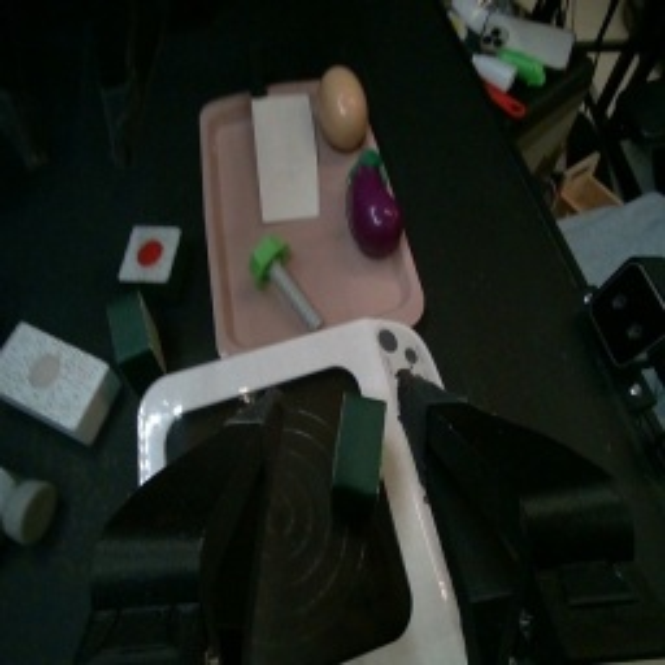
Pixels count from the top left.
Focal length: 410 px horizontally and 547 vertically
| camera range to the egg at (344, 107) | 15.0 inches |
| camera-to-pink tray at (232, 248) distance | 14.0 inches |
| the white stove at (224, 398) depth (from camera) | 10.0 inches |
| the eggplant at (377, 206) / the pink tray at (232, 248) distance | 5.1 inches |
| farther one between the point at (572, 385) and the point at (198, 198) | the point at (198, 198) |
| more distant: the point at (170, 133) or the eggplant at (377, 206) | the point at (170, 133) |
